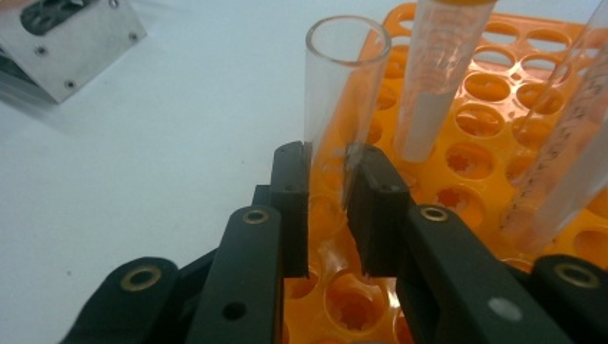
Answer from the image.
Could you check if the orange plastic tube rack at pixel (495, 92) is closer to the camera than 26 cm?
yes

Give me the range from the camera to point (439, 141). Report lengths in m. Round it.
0.13 m

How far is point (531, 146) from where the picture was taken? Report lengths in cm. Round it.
12 cm

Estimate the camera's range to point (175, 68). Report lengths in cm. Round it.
26 cm

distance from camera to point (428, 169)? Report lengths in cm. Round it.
12 cm

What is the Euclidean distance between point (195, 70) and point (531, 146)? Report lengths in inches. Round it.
9 in

